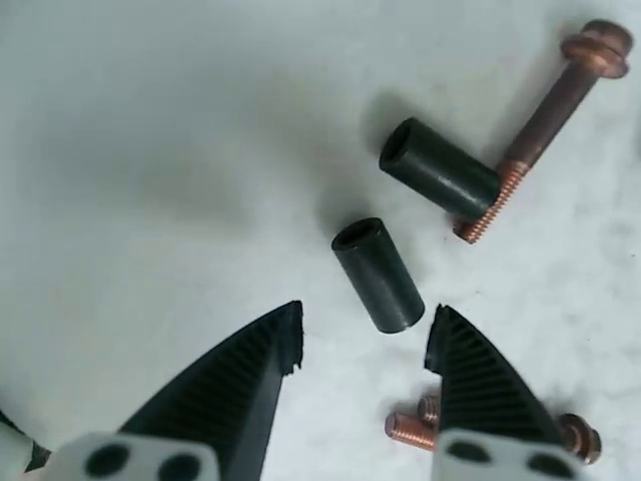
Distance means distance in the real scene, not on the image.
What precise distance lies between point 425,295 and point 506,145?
5.9cm

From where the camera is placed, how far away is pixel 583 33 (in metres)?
0.145

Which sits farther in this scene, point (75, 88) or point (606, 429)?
point (606, 429)

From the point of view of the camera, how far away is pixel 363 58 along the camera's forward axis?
0.138 m

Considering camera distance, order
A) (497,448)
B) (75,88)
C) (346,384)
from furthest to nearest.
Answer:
1. (346,384)
2. (75,88)
3. (497,448)

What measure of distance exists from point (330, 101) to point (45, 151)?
0.269ft

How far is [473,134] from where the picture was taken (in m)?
0.152

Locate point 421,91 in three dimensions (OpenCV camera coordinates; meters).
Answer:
(0.029, -0.047, 0.144)

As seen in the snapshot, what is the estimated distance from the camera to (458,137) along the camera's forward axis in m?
0.151

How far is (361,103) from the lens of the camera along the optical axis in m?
0.142

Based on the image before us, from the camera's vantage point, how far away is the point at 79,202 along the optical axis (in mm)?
131

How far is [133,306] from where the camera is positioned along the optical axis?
0.144 meters

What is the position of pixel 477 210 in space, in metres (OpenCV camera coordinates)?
(0.047, -0.009, 0.143)

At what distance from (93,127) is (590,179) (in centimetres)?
16.7

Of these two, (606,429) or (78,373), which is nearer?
(78,373)

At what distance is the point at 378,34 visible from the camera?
137mm

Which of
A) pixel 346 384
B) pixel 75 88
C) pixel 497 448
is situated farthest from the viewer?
pixel 346 384

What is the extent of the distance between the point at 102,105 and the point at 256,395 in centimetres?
9.0

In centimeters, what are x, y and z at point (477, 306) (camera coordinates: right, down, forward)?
(5.6, 2.5, 17.0)

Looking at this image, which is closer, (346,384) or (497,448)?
(497,448)

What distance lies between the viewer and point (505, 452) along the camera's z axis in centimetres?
7.3

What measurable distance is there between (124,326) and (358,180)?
8.8 centimetres

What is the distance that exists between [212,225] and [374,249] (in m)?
0.051
